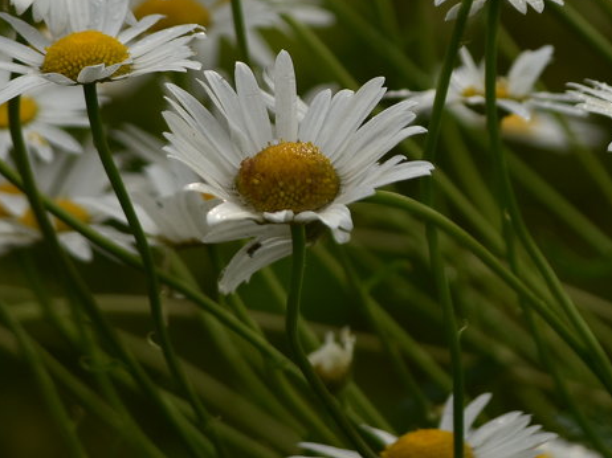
> The yellow disc floret @ 289,178: how long?
0.7 inches
> How wide does the daisy flower @ 284,156 measure?
1.8 inches
> how far away is the daisy flower @ 284,156 from the camera in this shot
16.8 inches
